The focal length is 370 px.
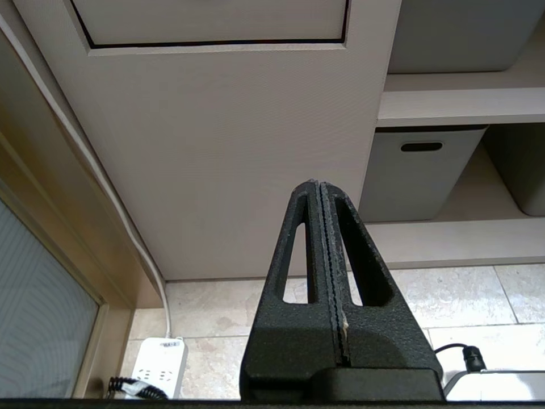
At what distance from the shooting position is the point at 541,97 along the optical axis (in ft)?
1.790

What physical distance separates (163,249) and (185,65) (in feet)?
1.341

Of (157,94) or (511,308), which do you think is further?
(511,308)

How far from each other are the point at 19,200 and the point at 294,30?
1.382 ft

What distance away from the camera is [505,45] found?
54.6 centimetres

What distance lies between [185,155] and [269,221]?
0.205m

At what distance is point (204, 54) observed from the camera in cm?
43.2

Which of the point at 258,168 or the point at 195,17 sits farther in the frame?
the point at 258,168

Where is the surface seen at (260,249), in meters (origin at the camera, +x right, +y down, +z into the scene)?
(-0.023, 0.091, 0.747)

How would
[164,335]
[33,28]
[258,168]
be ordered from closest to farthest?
[33,28]
[258,168]
[164,335]

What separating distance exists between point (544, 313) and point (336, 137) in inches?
25.14

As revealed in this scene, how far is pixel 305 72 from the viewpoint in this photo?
17.76 inches

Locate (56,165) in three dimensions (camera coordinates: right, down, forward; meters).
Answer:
(-0.292, -0.052, 0.507)

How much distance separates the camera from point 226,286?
0.845m

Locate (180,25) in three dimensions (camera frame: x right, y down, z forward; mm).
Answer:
(-101, -199, 414)

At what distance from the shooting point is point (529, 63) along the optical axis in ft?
1.980

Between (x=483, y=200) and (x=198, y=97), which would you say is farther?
(x=483, y=200)

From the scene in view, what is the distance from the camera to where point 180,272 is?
815 millimetres

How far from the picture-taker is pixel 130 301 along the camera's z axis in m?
0.804

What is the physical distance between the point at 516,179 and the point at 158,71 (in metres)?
0.874

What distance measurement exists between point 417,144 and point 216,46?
429mm

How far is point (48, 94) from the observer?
417 mm

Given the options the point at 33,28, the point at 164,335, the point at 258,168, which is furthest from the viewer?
the point at 164,335
